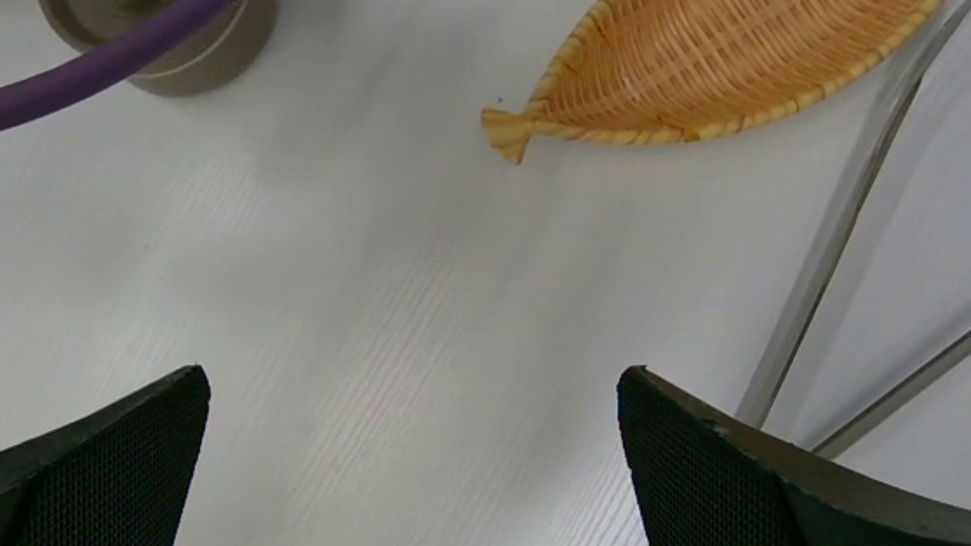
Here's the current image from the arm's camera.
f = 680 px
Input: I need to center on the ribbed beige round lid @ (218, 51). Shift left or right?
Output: Hmm, left.
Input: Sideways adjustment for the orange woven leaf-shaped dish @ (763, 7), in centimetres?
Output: Probably 17.4 centimetres to the right.
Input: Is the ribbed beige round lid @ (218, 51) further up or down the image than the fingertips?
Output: The ribbed beige round lid @ (218, 51) is further up in the image.
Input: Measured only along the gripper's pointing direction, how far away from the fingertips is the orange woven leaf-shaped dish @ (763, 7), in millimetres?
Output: Still 244 millimetres.
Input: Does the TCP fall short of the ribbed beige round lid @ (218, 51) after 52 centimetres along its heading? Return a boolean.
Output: False
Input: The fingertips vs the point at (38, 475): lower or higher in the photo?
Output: In the photo, the fingertips appear higher than the point at (38, 475).
